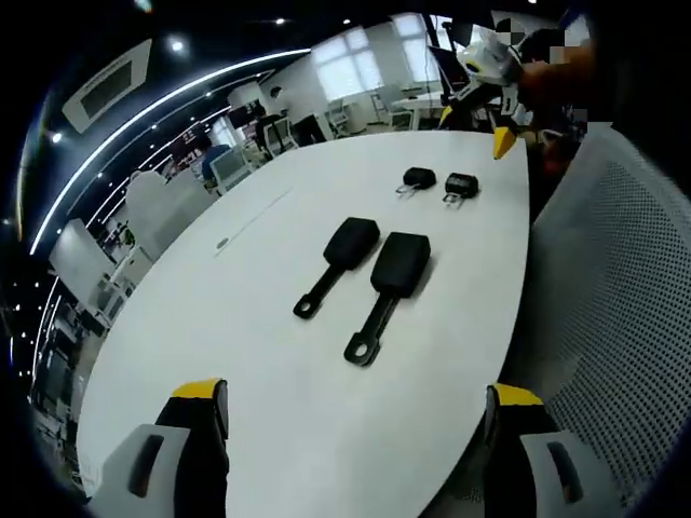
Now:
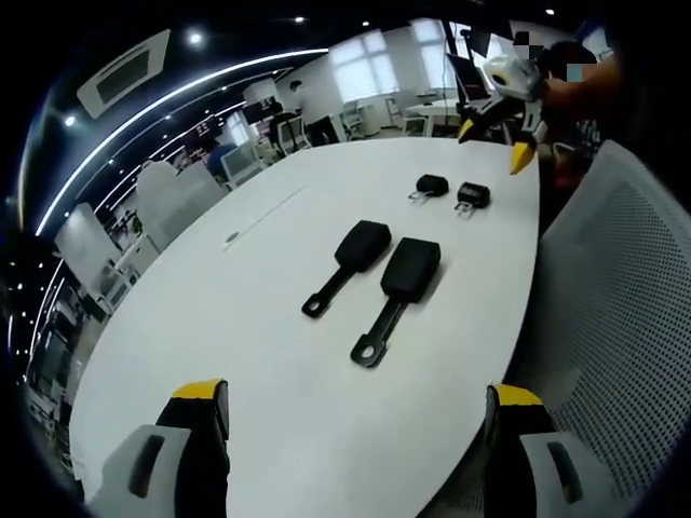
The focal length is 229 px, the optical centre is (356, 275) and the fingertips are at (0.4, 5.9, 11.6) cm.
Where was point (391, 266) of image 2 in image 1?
[380, 261]
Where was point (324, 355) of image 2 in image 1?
[317, 356]
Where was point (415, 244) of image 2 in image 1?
[404, 238]
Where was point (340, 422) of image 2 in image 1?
[337, 423]
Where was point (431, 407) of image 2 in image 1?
[428, 404]
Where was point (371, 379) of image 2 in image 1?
[366, 378]
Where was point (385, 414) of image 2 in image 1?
[382, 414]
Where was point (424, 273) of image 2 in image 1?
[415, 267]
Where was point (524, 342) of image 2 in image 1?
[519, 334]
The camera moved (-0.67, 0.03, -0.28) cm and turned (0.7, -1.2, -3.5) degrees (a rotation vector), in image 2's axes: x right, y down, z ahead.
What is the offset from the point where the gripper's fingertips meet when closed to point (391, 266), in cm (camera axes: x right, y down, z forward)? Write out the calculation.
Same point in image 1: (380, 261)
Lens distortion: small
Corrected for the turn = (380, 261) rotated by (-0.7, 1.2, 3.5) degrees = (386, 265)
Parallax in x = 386 - 391 = -5 px, too small to triangulate
Depth ≈ 24.8 cm
Right of the camera = (x - centre x) · depth / focal length = (391 - 356) · 24.8 / 229 = 3.8 cm
Down from the camera = (y - centre y) · depth / focal length = (266 - 275) · 24.8 / 229 = -1.0 cm
From the fingertips = (right, down, depth) - fingertips = (3.8, -1.0, 24.8) - (0.4, 5.9, 11.6) = (3.4, -6.9, 13.2) cm
Between the fingers? no
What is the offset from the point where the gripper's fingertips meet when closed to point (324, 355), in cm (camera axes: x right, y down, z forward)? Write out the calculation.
Same point in image 1: (317, 356)
Lens distortion: small
Corrected for the turn = (317, 356) rotated by (-0.7, 1.2, 3.5) degrees = (317, 356)
Parallax in x = 317 - 324 = -7 px, too small to triangulate
Depth ≈ 22.1 cm
Right of the camera ≈ -3.2 cm
Down from the camera ≈ 8.2 cm
From the fingertips = (right, down, depth) - fingertips = (-3.2, 8.2, 22.1) - (0.4, 5.9, 11.6) = (-3.6, 2.3, 10.5) cm
Between the fingers? no
